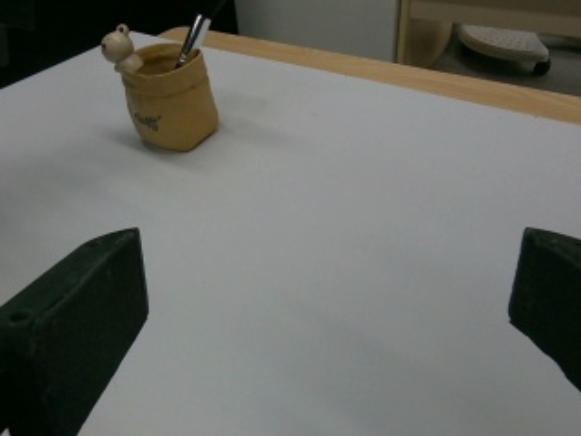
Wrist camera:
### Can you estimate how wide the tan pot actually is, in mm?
roughly 76 mm

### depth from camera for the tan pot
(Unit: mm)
roughly 340 mm

